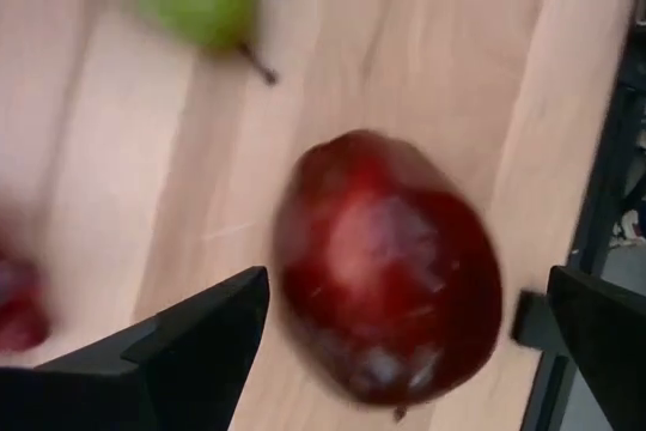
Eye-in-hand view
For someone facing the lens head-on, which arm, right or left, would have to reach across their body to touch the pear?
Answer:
Left.
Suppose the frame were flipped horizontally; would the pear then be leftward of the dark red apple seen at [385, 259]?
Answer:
No.
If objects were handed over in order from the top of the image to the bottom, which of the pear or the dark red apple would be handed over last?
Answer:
The dark red apple.
